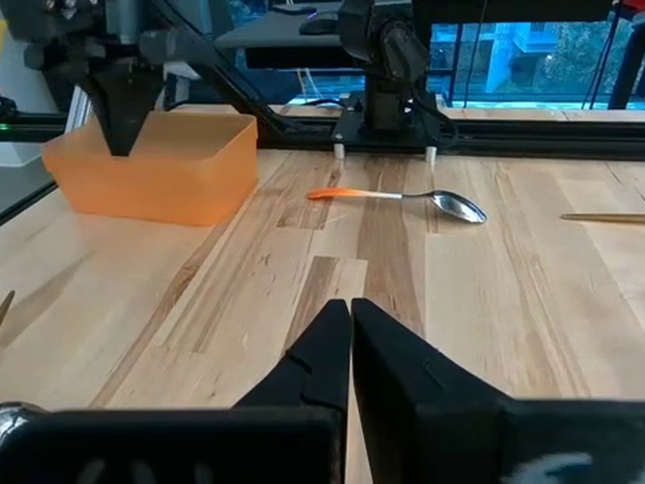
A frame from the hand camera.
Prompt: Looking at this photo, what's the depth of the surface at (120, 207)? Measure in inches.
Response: Maybe 16.2 inches.

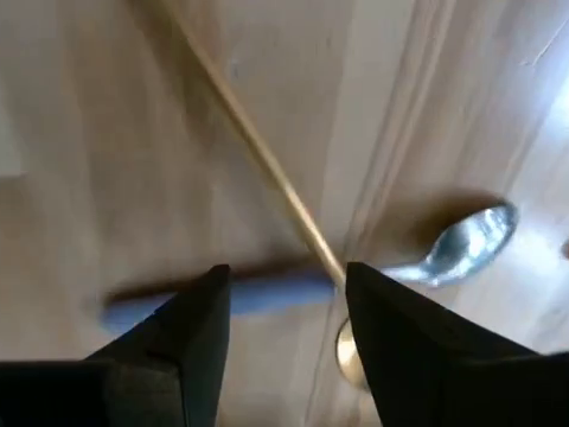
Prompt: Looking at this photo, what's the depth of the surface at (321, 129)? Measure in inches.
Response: Maybe 4.8 inches.

